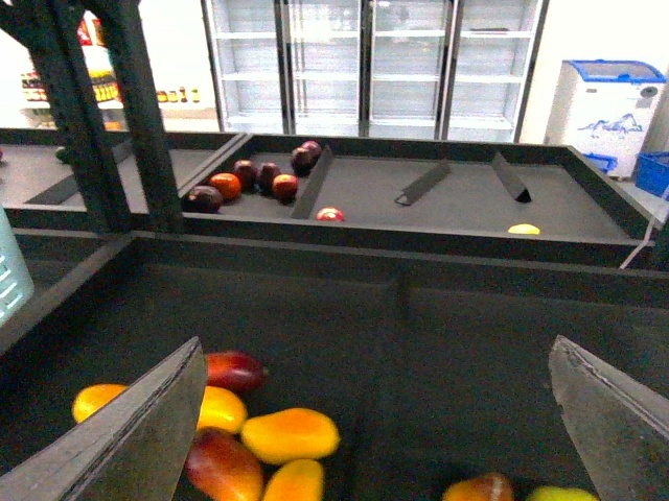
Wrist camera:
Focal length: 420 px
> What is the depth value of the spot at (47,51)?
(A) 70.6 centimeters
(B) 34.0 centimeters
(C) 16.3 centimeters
(A)
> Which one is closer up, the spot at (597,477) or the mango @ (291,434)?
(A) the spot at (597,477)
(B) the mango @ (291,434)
(A)
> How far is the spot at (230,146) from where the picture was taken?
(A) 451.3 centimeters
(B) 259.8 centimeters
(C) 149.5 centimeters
(C)
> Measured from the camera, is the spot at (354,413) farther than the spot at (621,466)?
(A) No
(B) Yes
(B)
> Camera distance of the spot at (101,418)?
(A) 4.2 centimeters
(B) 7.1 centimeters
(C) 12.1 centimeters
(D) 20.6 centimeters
(B)
